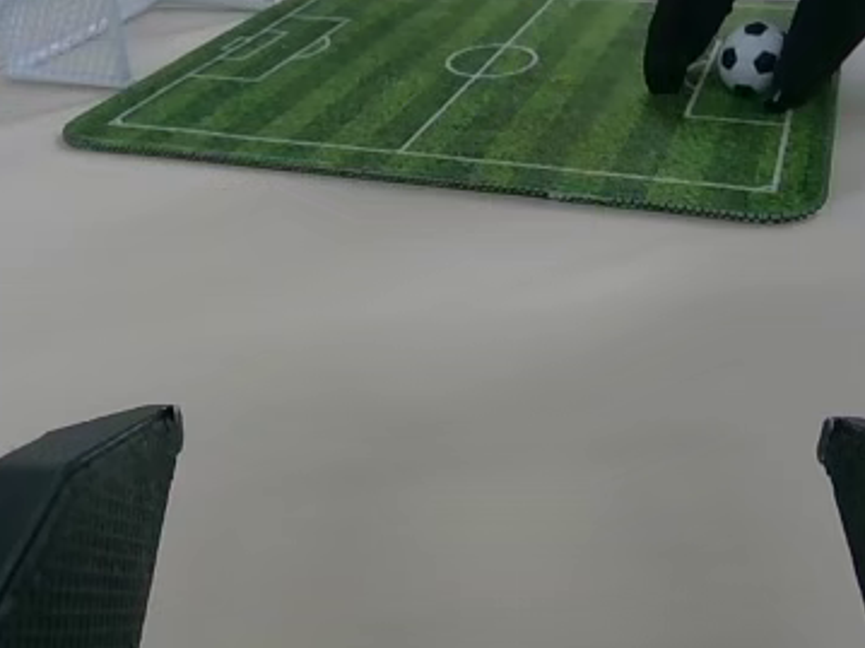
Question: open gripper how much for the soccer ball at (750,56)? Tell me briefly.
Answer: The span of the soccer ball at (750,56) from edge to edge is 0.7 in.

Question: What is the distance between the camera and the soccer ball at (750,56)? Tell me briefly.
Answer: In camera coordinates, the soccer ball at (750,56) has a depth of 11.5 in.

